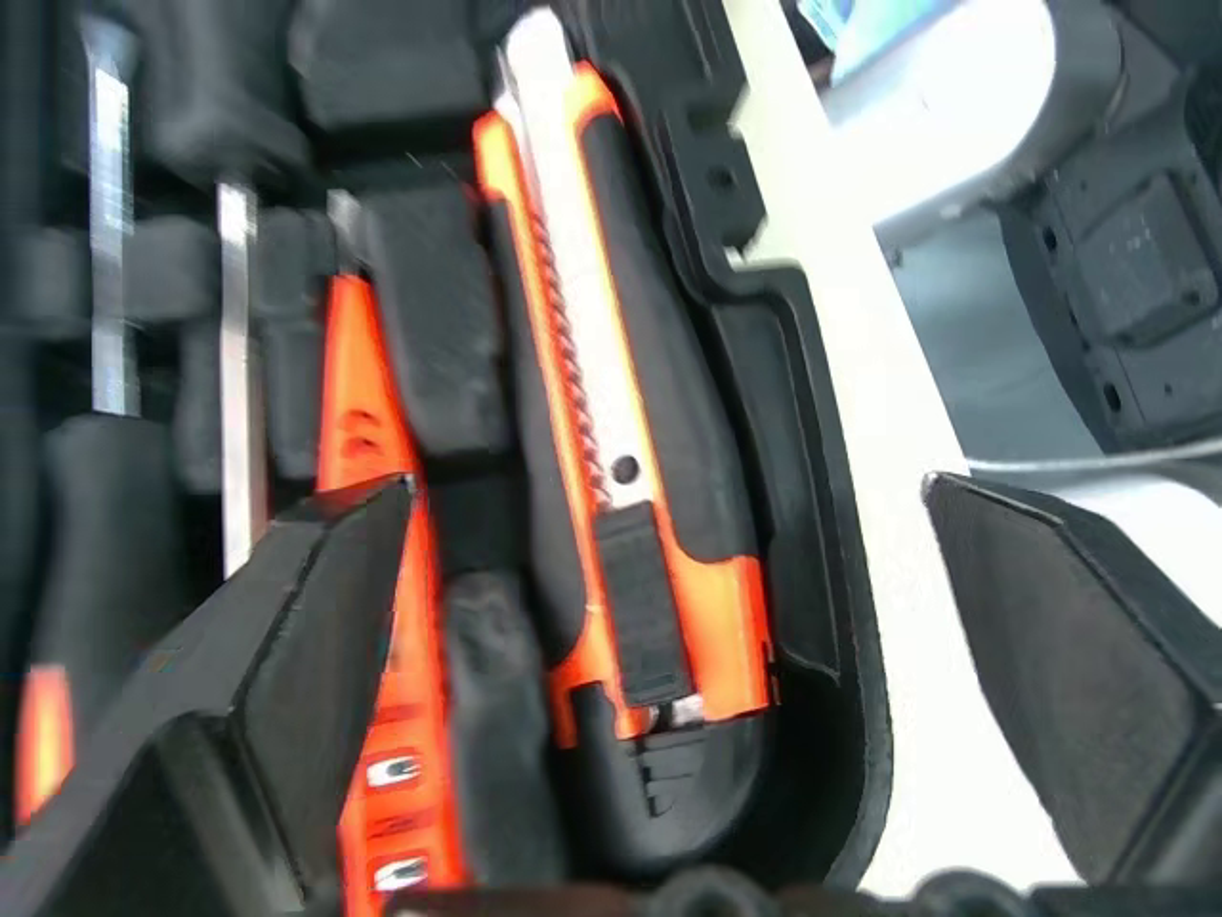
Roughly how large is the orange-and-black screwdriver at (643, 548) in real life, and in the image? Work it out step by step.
Actual span: about 14.2 cm
Edge pixels: (576, 65), (687, 858)
Apparent span = sqrt((687 - 576)^2 + (858 - 65)^2) = 801 px
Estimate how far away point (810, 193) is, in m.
0.17
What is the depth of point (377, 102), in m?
0.15
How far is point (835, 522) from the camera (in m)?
0.12
